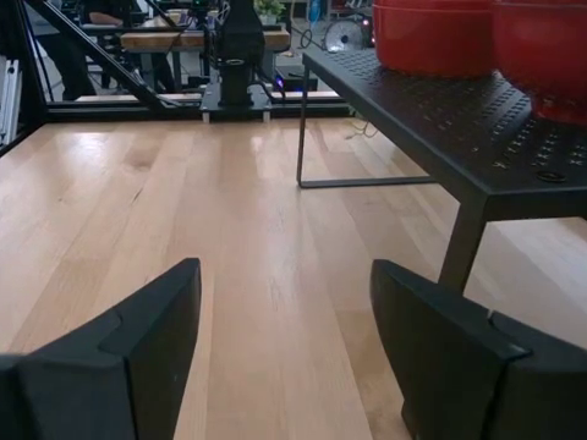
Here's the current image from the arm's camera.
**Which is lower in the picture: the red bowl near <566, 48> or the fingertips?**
The fingertips are lower in the picture.

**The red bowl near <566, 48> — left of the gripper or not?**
No

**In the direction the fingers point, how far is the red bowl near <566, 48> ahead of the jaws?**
Looking down the gripper's axis, the fingertips are behind the red bowl near <566, 48> by 4.0 in.

